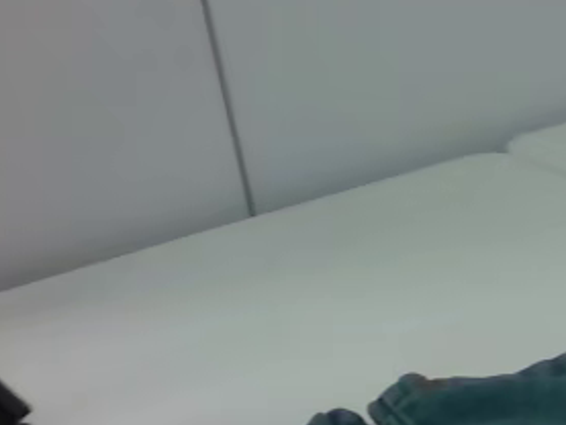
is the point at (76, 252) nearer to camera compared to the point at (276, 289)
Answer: no
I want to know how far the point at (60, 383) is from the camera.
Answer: 702 millimetres
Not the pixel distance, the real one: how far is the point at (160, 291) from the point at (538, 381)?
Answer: 332 millimetres
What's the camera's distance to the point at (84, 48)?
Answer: 872 millimetres
